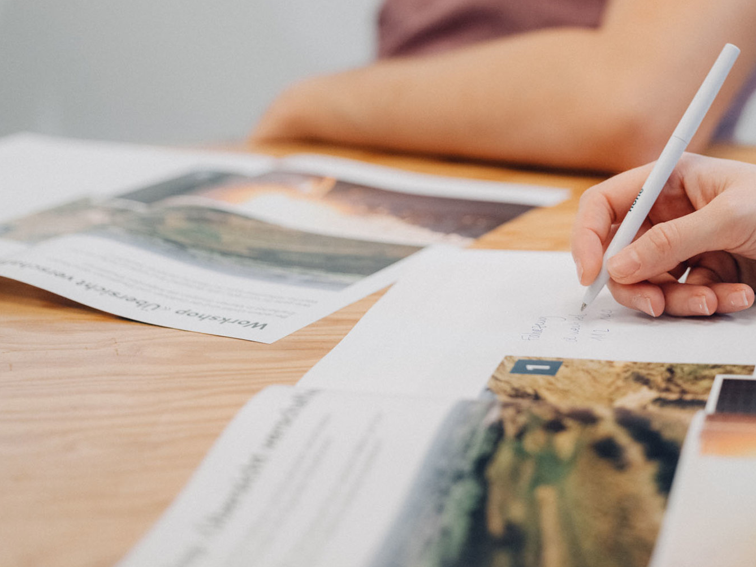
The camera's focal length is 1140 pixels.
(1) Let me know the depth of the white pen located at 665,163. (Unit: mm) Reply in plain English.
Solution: Around 531 mm.
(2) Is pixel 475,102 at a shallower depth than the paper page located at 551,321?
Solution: no
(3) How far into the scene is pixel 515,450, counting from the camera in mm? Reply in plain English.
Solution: It's 417 mm away.
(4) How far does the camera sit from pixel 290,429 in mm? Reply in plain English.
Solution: Pixel 290,429 sits about 434 mm away.
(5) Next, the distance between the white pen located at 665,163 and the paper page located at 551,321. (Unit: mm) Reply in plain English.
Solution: Just about 91 mm.
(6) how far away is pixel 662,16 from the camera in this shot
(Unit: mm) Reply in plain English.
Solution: The camera is 805 mm from pixel 662,16.
